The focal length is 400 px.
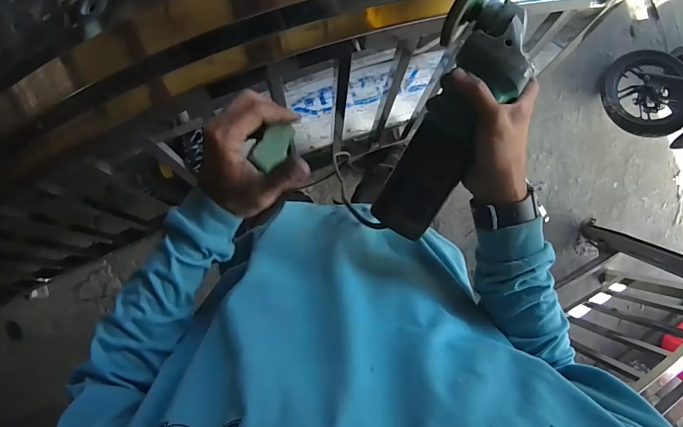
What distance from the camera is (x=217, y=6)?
93.14 inches

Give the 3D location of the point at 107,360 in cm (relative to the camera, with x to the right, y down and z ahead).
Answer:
(-21.7, 13.3, 30.7)

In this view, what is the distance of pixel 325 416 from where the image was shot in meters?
0.216

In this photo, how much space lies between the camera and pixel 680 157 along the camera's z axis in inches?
67.86

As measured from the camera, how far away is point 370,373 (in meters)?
0.259

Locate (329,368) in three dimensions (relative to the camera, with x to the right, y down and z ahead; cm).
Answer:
(-0.9, 10.5, 25.9)

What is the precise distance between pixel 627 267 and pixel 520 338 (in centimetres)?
186.5

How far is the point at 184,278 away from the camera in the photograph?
360 millimetres

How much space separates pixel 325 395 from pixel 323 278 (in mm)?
157

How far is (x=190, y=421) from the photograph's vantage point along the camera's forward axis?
0.230 metres

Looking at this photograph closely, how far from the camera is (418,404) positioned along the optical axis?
22.7 cm

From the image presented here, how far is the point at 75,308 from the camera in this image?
1.365m

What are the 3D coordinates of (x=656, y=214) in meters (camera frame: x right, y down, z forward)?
(1.752, 0.003, 1.748)

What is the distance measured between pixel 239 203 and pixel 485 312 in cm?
27.0

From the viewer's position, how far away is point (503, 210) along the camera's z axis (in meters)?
0.354

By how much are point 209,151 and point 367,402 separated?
10.18 inches
